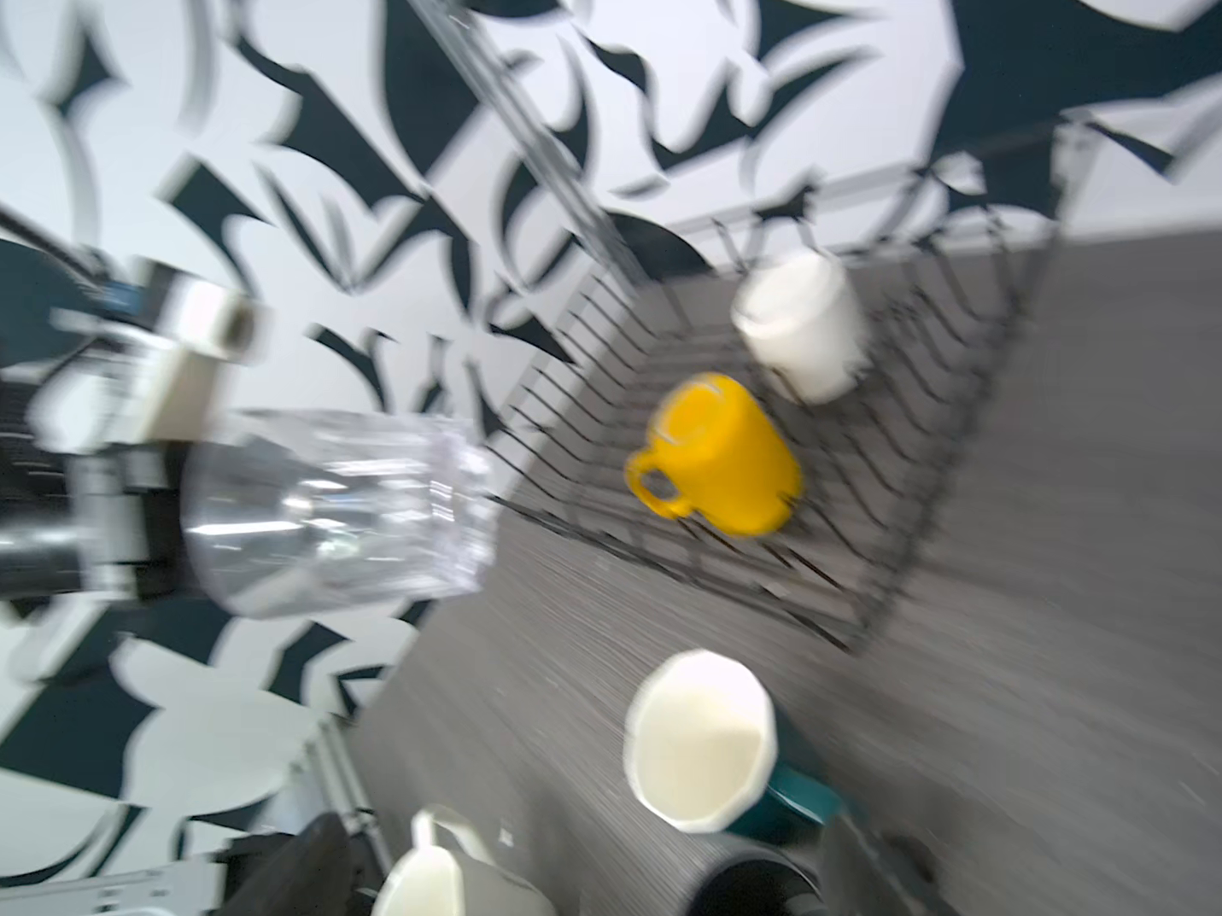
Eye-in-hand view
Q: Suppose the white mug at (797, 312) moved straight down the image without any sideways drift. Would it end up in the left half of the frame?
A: no
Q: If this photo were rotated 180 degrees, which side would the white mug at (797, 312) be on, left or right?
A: left
